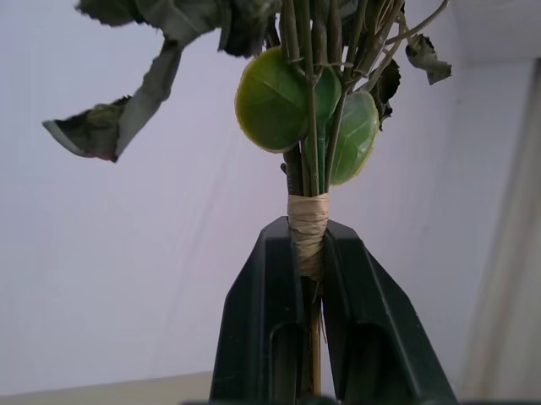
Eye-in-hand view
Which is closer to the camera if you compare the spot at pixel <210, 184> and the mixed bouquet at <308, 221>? The mixed bouquet at <308, 221>.
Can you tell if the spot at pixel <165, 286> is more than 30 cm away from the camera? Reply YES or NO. YES.
